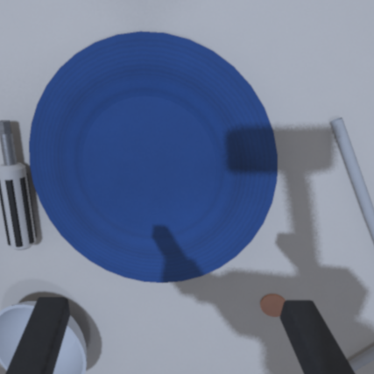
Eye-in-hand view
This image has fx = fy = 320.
Q1. In the tool frame, what is the left/right and up/down move toward the bowl at 69,355? Round it.
A1. left: 9 centimeters, then down: 19 centimeters

Q2. How much distance separates the camera from the bowl at 69,355? Round it.
A2. 30 centimeters

Q3. Side of the screwdriver at 15,194 with respect to the end effector: left or right?
A3. left

Q4. How much more must the gripper move forward for its fingers to be level with the screwdriver at 15,194? Round it.
A4. 13 centimeters

